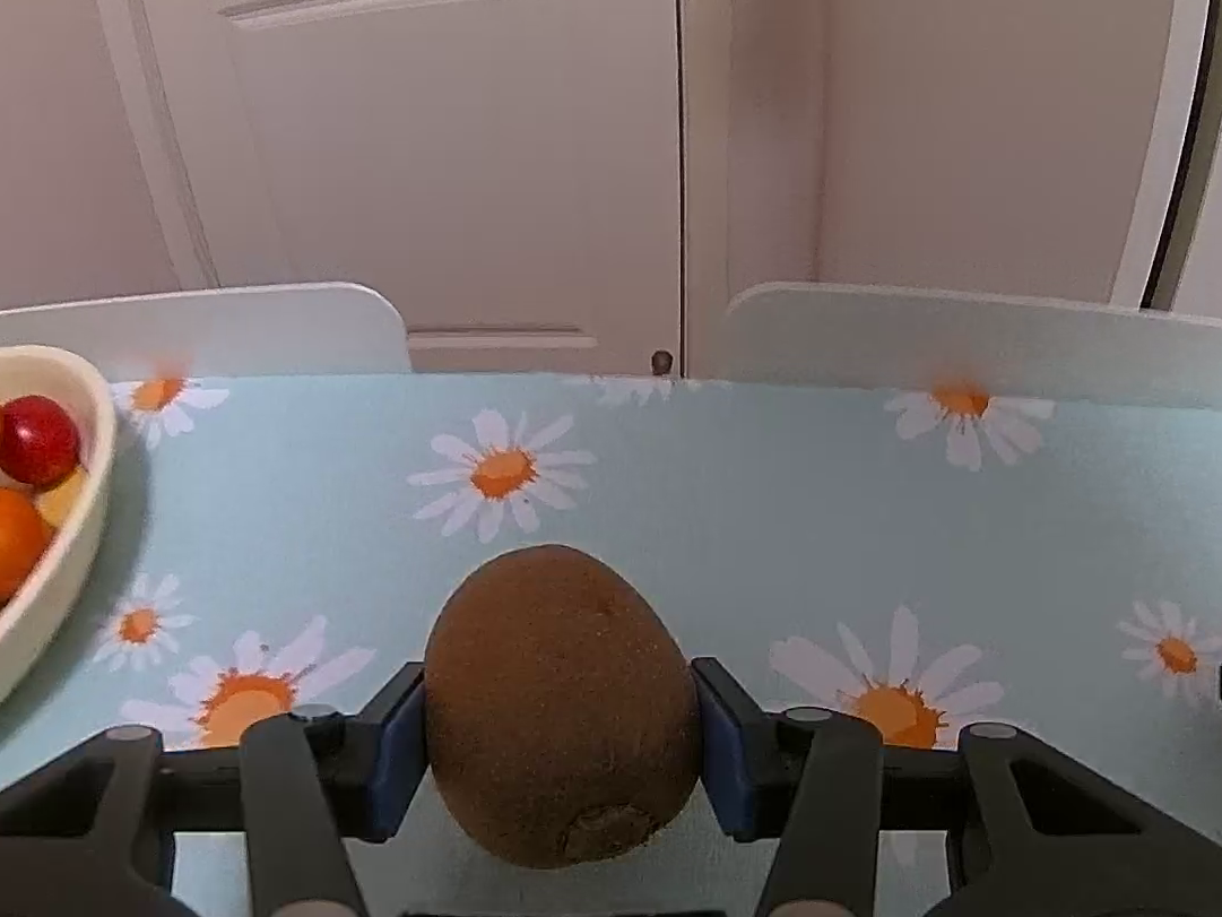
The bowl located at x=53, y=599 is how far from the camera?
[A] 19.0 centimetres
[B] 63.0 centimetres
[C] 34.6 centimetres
A
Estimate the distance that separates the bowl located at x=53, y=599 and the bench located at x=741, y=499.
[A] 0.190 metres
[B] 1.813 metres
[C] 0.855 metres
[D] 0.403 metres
A
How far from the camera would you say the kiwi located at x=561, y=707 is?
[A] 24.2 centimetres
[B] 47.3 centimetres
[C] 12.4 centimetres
C
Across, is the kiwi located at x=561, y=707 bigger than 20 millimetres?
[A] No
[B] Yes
B
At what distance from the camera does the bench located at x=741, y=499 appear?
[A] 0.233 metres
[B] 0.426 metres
A
